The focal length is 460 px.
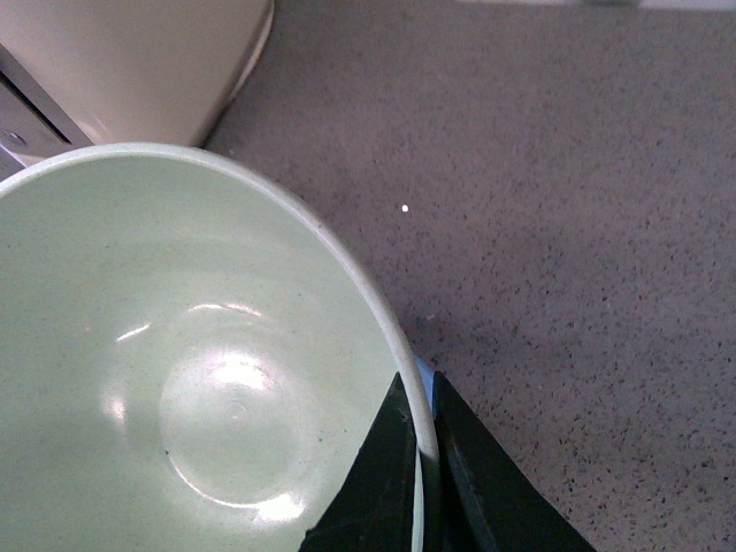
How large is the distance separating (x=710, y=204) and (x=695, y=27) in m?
0.155

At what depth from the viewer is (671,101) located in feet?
0.987

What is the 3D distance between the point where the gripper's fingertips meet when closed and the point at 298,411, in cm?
4.6

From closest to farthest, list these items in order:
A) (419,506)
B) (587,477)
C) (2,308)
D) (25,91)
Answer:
1. (419,506)
2. (2,308)
3. (587,477)
4. (25,91)

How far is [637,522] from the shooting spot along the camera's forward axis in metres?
0.201

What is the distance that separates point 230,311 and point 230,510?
6.1cm

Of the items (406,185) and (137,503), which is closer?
(137,503)

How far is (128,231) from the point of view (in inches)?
4.81

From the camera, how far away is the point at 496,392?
234mm

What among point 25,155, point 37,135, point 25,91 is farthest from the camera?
point 25,155

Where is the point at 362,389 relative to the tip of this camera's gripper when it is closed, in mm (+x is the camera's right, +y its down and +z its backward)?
(-9, 6, -21)

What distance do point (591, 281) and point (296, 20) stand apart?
0.330 m

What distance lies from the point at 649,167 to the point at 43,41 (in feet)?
1.113

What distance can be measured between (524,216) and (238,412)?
21.1cm

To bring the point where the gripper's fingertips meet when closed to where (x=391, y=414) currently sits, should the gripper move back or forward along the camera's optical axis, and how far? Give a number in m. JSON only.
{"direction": "back", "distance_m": 0.019}

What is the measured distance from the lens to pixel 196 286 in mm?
135

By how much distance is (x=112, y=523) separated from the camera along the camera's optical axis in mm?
138

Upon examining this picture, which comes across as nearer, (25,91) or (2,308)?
(2,308)

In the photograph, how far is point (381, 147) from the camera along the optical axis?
12.62 inches

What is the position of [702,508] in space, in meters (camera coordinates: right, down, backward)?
(0.147, 0.100, -0.200)

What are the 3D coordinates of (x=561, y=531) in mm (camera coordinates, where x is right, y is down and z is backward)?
(26, 33, -60)

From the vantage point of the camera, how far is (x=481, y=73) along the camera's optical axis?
339 mm

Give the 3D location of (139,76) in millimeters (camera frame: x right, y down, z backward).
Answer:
(-135, -121, -268)

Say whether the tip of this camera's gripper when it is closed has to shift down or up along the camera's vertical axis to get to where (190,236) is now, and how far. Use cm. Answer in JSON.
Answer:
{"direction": "up", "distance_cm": 3.5}

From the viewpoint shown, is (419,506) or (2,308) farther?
(2,308)

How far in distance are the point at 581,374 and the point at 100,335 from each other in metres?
0.215

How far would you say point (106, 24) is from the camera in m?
0.241
